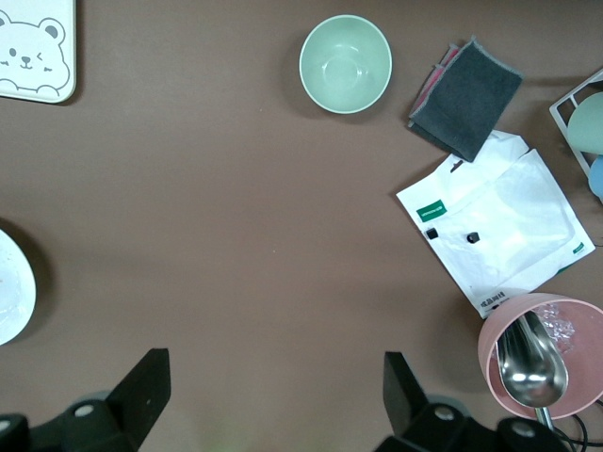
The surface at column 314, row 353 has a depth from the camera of 61.4 cm.
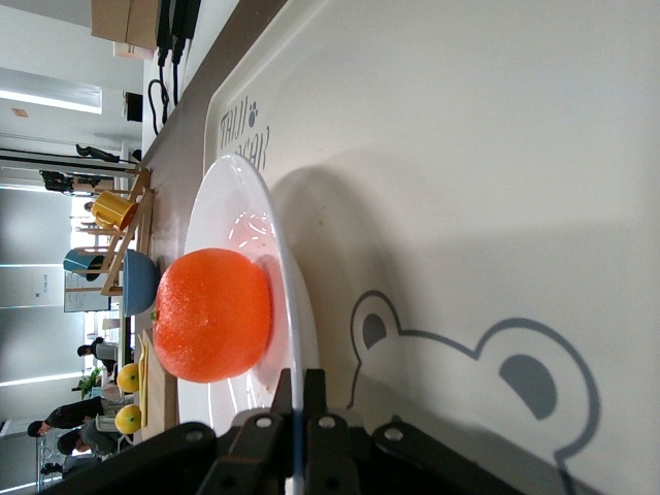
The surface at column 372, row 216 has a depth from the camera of 17.2 cm.
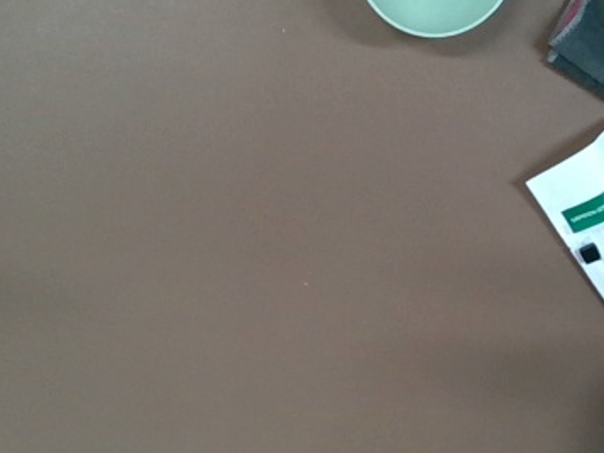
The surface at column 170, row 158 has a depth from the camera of 56.0 cm.
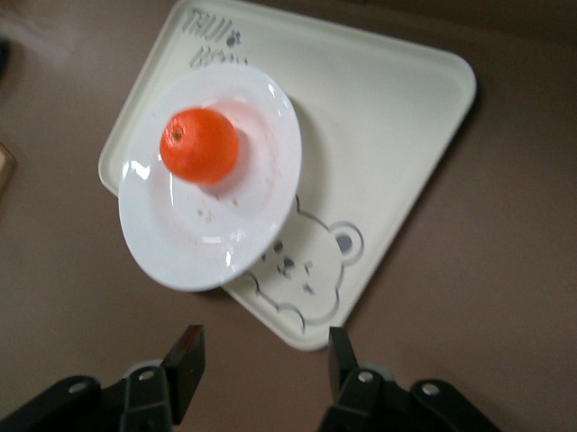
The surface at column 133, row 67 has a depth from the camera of 47.4 cm.
